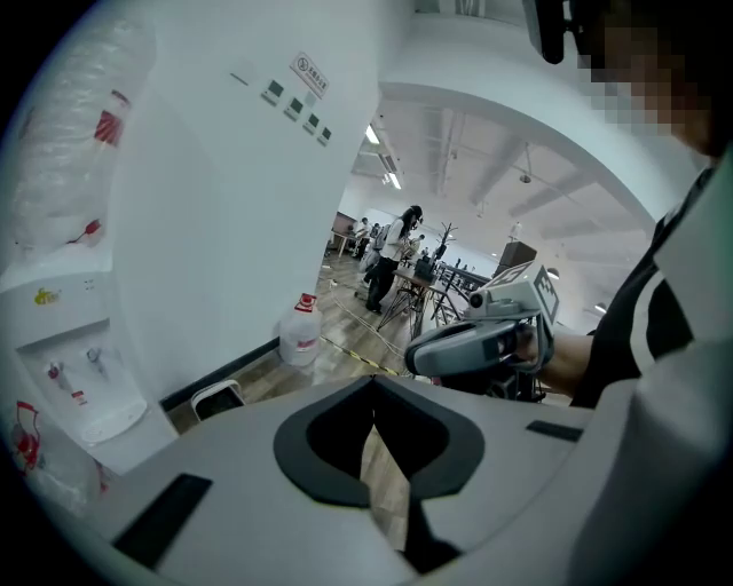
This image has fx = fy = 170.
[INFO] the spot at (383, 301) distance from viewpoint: 3.12 metres.
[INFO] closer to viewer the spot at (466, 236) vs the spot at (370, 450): The spot at (370, 450).
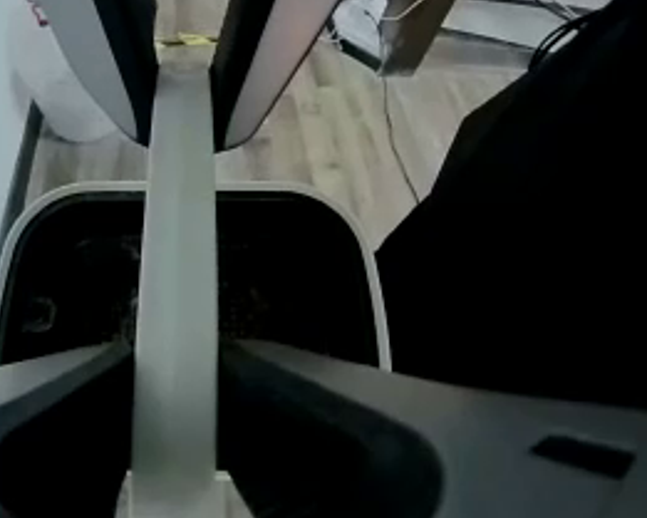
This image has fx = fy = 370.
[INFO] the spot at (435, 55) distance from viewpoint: 1.53 metres.
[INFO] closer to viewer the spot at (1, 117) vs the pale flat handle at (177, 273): The pale flat handle at (177, 273).
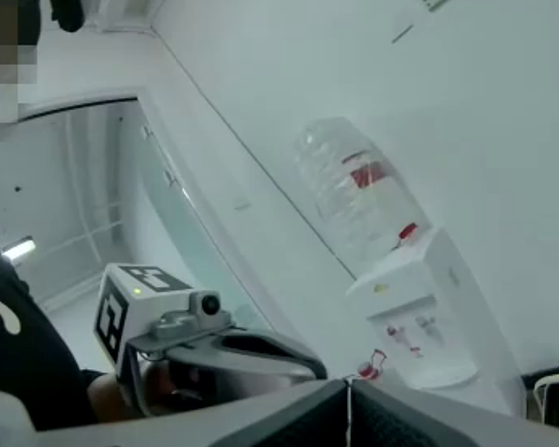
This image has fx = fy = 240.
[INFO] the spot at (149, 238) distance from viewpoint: 2.57 metres.
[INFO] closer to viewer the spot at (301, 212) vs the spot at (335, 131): The spot at (335, 131).
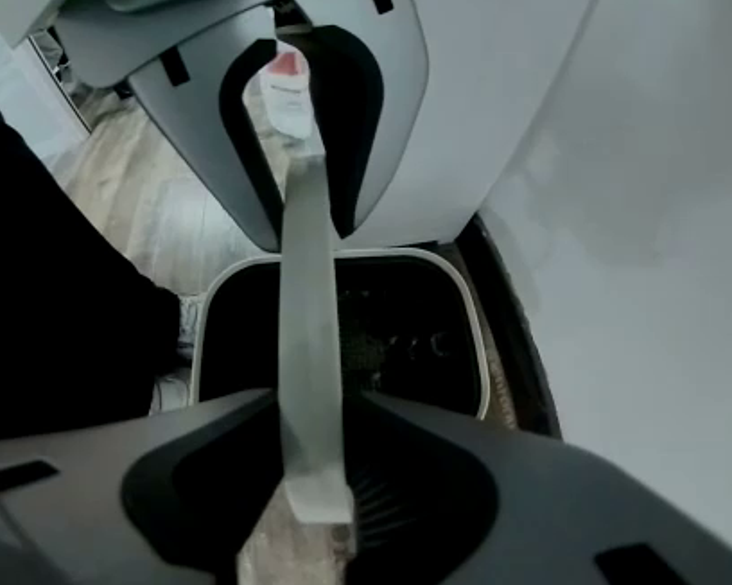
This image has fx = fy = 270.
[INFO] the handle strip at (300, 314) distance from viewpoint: 0.10 metres.
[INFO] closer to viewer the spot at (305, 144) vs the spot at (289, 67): The spot at (289, 67).
